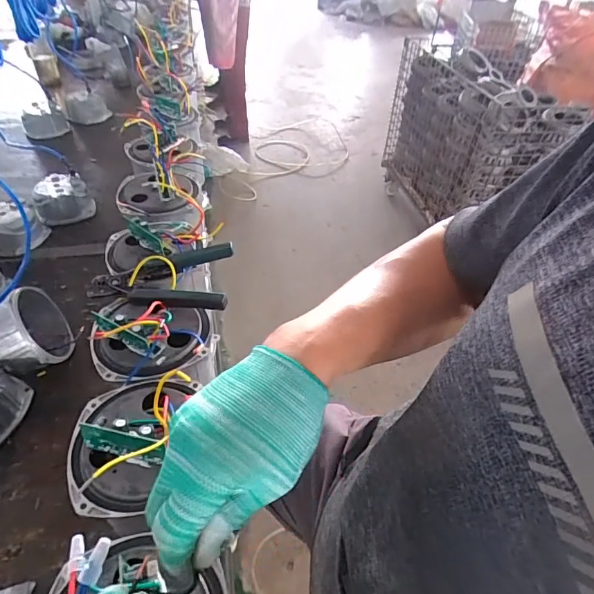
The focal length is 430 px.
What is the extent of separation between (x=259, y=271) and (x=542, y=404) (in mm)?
1966

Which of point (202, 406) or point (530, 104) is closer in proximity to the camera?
point (202, 406)

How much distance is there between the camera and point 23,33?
1.188 m

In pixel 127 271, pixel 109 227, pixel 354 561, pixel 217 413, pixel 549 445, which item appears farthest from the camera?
pixel 109 227

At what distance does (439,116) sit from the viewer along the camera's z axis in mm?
2097

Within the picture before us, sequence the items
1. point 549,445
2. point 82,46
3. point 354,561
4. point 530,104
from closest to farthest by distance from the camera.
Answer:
point 549,445 < point 354,561 < point 530,104 < point 82,46

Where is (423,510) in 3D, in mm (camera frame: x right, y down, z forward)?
(85, 143, 287)

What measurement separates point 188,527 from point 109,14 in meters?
2.724

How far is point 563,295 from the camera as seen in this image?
0.711 ft

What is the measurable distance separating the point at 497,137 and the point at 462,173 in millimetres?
238

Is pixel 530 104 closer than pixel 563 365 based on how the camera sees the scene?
No

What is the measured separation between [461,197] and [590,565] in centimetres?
199.3

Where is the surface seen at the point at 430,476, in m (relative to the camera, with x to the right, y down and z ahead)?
(0.088, 0.119, 0.283)

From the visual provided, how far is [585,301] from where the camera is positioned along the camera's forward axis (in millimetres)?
205

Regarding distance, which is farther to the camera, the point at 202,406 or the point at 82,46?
the point at 82,46

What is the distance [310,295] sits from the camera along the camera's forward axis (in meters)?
2.286

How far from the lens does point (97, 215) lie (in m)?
1.085

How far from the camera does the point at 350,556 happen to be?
336 millimetres

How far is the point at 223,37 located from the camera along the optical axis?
2535 millimetres

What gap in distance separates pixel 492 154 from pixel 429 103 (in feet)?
1.968

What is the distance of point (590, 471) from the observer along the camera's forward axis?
18.2 cm

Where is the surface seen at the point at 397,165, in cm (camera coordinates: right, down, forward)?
(61.9, -81.1, 263.2)

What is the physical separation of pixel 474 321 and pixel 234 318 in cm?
180.6
